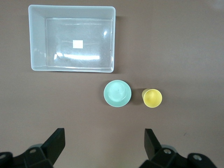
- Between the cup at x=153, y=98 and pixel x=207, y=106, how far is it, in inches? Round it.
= 11
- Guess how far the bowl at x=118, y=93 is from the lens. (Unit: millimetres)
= 632
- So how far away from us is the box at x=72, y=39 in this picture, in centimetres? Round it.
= 60
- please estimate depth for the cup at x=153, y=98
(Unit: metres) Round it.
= 0.58
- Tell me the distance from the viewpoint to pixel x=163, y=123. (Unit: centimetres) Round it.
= 65
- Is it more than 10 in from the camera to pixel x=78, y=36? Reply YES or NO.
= YES
